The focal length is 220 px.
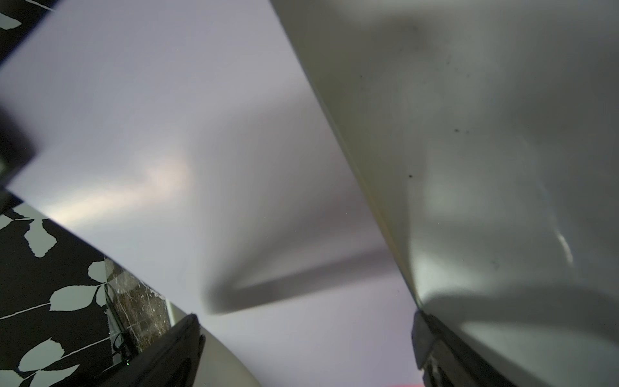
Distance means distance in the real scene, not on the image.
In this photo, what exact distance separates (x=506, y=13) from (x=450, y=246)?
76 mm

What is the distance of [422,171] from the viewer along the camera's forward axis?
0.091 metres

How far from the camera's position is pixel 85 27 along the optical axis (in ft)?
0.202

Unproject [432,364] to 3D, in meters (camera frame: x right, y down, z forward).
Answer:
(0.048, 0.059, 0.082)

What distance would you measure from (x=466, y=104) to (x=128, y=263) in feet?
0.474

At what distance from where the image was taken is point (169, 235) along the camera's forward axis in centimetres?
8.8

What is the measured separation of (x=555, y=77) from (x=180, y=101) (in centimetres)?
11.1

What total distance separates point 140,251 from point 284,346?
0.084 meters

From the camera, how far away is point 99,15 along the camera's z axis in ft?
0.198

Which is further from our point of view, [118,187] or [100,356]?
[100,356]

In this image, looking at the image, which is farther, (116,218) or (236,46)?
(116,218)

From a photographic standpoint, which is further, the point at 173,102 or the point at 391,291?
the point at 391,291

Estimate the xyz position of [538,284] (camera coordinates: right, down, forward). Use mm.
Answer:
(80, 28, 75)

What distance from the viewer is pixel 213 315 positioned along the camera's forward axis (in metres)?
0.113

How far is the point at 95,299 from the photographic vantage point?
658 mm

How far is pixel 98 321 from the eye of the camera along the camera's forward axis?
67.4cm

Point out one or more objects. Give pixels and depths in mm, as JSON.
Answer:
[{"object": "raised lilac sheet", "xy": [168, 117], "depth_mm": 65}, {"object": "box", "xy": [502, 134], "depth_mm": 74}]

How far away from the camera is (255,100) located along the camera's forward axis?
2.43 inches
